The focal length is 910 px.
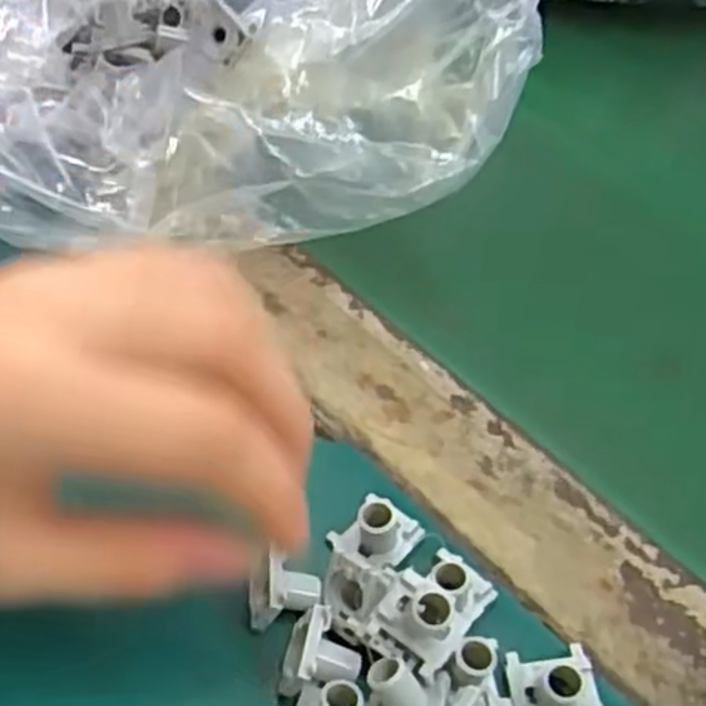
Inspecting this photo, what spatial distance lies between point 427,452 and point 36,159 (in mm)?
165

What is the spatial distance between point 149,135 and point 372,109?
0.074 meters

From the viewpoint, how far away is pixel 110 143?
315 mm

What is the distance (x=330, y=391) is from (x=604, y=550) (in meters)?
0.092

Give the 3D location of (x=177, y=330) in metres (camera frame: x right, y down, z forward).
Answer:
(-0.035, -0.004, 0.181)

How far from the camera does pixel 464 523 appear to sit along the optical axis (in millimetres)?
262

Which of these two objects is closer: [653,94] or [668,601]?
[668,601]

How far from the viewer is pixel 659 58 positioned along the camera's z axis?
462 mm

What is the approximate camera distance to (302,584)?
23.5 cm

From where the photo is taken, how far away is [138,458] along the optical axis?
0.579 feet

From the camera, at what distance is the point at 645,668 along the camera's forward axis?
239mm

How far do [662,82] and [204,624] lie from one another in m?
0.337

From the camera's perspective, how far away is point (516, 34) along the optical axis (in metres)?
0.306

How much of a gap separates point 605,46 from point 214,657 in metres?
0.344

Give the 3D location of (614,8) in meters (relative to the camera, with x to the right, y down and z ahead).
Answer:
(0.117, -0.155, 0.475)

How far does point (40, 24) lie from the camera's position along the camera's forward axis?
0.355m

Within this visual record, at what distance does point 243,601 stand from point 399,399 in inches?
3.43

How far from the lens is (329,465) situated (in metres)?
0.263

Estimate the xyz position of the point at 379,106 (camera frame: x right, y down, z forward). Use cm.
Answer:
(0.7, -7.9, 32.1)

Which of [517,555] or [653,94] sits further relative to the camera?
[653,94]
